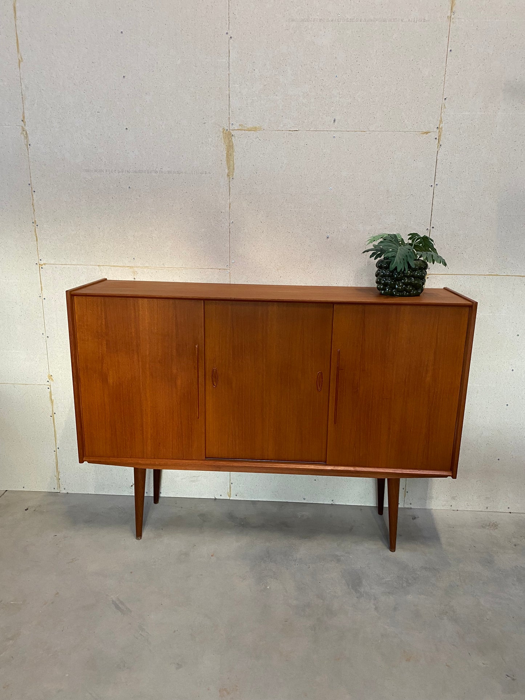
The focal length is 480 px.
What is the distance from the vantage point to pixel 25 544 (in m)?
2.28

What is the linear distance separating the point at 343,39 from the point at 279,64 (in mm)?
296

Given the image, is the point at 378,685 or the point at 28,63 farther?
the point at 28,63

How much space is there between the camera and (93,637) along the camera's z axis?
5.82 feet

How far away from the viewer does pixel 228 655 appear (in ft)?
5.61

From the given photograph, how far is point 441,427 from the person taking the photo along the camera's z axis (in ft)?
6.82

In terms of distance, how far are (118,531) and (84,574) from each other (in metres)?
0.32

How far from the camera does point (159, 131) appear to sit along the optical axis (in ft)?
7.50

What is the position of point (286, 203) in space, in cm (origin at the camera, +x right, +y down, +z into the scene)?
(12, -70, 232)

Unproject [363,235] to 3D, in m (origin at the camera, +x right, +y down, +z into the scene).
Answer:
(0.49, -0.55, 2.34)

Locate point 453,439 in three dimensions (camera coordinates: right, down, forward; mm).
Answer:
(824, 388, 2092)

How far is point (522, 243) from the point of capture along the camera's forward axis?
232 centimetres

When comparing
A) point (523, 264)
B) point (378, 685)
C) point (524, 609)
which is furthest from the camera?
point (523, 264)

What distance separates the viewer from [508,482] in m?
2.58

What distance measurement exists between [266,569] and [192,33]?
242 centimetres

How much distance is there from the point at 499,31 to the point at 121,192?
6.06 ft

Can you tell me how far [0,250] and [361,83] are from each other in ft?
6.34

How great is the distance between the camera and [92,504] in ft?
8.58

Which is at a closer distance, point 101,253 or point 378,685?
point 378,685

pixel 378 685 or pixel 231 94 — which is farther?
pixel 231 94

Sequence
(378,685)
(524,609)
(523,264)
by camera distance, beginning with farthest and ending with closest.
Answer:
1. (523,264)
2. (524,609)
3. (378,685)

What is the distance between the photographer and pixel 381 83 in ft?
7.16

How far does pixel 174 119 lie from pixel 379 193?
1.03m
